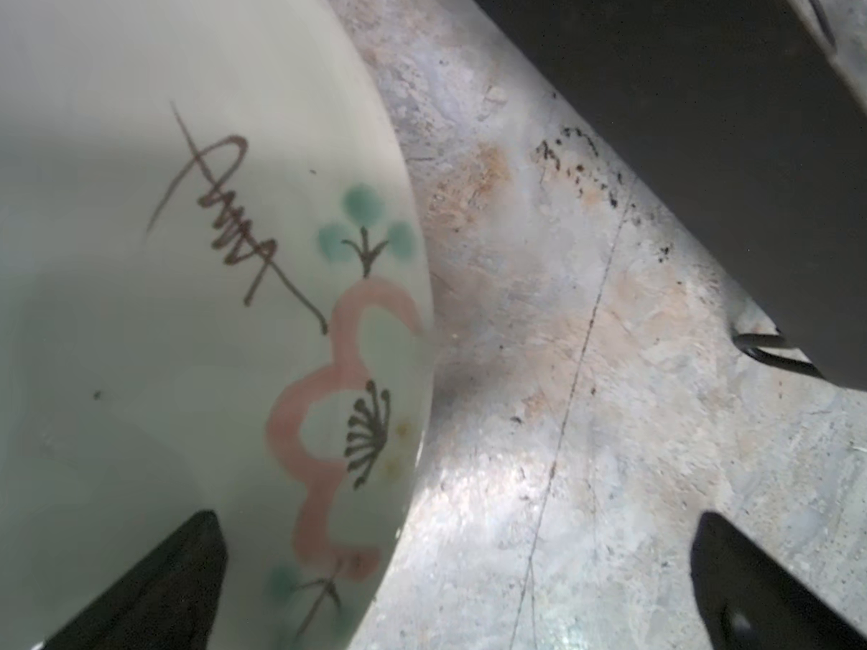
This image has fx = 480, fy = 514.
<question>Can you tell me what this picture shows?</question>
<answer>A close view from above of a pale, glazed dish with a painted pink flower near its rim, resting on a mottled, stone-look surface beside a dark, flat-sided object with bent wire at its edge, with dark gripper fingertips at the bottom.</answer>
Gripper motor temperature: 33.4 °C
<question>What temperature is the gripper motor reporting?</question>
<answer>33.4 °C</answer>
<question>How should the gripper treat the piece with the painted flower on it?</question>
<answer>Grip it gently by the rim and keep it level, since it looks like breakable glazed ceramic.</answer>
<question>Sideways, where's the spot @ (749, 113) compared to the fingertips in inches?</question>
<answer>right: 2.0</answer>
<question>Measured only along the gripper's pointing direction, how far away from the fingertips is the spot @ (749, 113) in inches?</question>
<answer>0.9</answer>
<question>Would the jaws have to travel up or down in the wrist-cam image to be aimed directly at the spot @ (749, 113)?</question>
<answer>up</answer>
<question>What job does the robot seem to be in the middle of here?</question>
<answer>Possibly reaching for a plate</answer>
